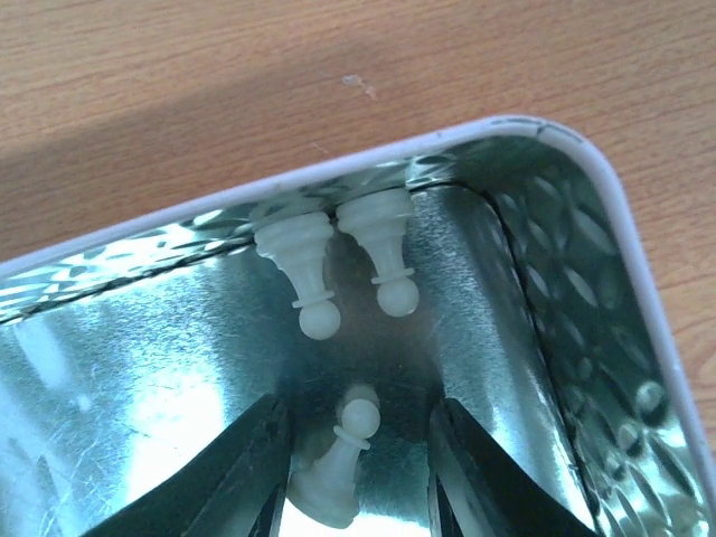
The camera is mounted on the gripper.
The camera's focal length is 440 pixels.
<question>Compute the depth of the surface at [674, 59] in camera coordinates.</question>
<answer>About 10.0 cm</answer>
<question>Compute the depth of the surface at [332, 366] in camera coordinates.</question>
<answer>About 9.9 cm</answer>
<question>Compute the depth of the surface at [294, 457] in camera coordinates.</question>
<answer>About 10.0 cm</answer>
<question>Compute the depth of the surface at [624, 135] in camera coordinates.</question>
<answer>About 10.0 cm</answer>
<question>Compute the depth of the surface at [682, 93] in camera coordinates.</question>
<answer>About 10.0 cm</answer>
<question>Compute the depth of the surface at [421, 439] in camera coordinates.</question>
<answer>About 9.8 cm</answer>
